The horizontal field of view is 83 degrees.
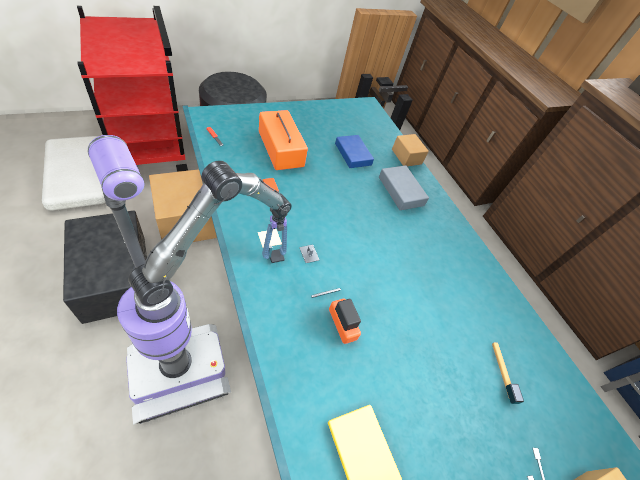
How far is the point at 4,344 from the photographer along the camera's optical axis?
242.3 cm

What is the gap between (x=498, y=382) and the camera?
75.49 inches

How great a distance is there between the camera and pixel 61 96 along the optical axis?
3.749 m

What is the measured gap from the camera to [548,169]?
125.71 inches

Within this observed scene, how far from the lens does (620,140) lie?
265.0cm

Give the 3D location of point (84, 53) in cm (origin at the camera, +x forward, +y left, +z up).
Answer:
(266.6, 173.6, 137.5)

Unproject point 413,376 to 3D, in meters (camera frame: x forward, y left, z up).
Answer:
(1.855, -0.480, -0.700)

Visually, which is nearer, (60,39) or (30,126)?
(60,39)

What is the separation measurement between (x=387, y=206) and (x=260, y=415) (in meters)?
1.679

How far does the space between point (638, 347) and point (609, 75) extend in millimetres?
2456

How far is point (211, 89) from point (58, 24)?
4.812ft

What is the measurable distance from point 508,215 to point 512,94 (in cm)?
115.5

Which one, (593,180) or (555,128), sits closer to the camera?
(593,180)

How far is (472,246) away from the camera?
248.6 cm

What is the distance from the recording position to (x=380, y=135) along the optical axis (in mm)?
3084

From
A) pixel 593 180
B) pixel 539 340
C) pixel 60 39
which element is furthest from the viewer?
pixel 60 39

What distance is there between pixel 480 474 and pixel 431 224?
4.864 ft

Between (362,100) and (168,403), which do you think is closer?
(168,403)

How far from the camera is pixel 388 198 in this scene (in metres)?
2.627

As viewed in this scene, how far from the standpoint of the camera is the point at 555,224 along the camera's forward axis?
3.227m

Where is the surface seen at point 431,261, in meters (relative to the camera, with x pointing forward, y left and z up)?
(2.340, -0.721, -0.139)

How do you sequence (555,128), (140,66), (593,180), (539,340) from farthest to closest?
(555,128)
(593,180)
(140,66)
(539,340)

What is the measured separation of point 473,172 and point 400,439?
10.327ft
